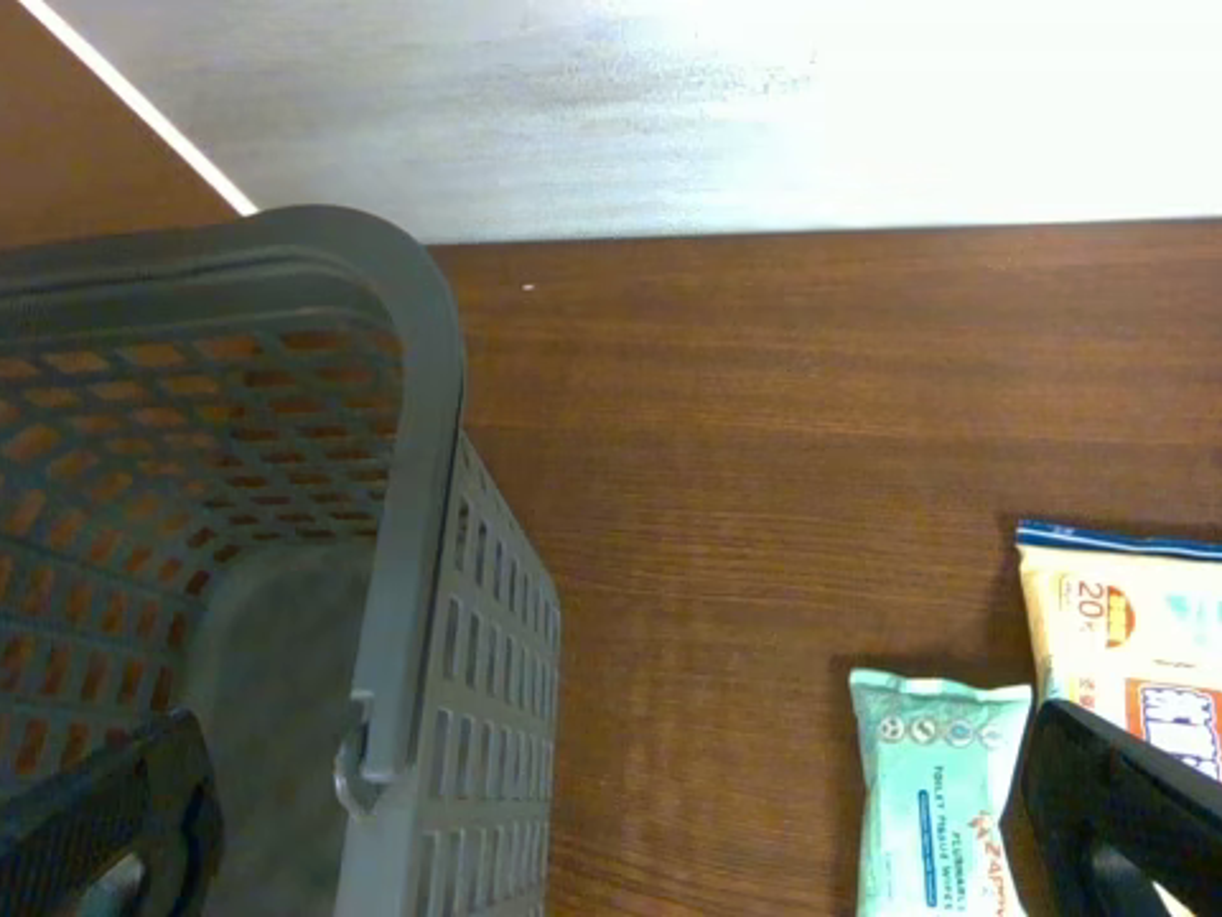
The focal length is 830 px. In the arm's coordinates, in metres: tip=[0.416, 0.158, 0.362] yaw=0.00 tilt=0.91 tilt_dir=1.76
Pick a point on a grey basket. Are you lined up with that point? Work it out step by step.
Grey basket: at (154, 500)
Where the gripper would land if lowered straight down: (788, 821)
Error right in the image ~ -0.322 m
Error up in the image ~ 0.155 m
Image right, in the arm's axes = (cos(yaw), sin(yaw)) = (cos(0.00), sin(0.00)) = (1.000, 0.000)
Image up, in the arm's axes = (-sin(yaw), cos(yaw)) = (0.000, 1.000)
Move = error right * image right + error up * image up = -0.322 * (1.000, 0.000) + 0.155 * (0.000, 1.000) = (-0.322, 0.155) m
Target = tip + move = (0.416, 0.158) + (-0.322, 0.155) = (0.094, 0.313) m
Distance to move = sqrt((-0.322)**2 + 0.155**2) = 0.357 m
Lined up (within 0.02 m)? 0.357 >= 0.02, so no
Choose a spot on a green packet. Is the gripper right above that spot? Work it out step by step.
Green packet: at (940, 727)
Where the gripper would land if lowered straight down: (788, 821)
Error right in the image ~ 0.077 m
Error up in the image ~ 0.041 m
Image right, in the arm's axes = (cos(yaw), sin(yaw)) = (cos(0.00), sin(0.00)) = (1.000, 0.000)
Image up, in the arm's axes = (-sin(yaw), cos(yaw)) = (0.000, 1.000)
Move = error right * image right + error up * image up = 0.077 * (1.000, 0.000) + 0.041 * (0.000, 1.000) = (0.077, 0.041) m
Target = tip + move = (0.416, 0.158) + (0.077, 0.041) = (0.493, 0.199) m
Distance to move = sqrt(0.077**2 + 0.041**2) = 0.087 m
Lined up (within 0.02 m)? 0.087 >= 0.02, so no
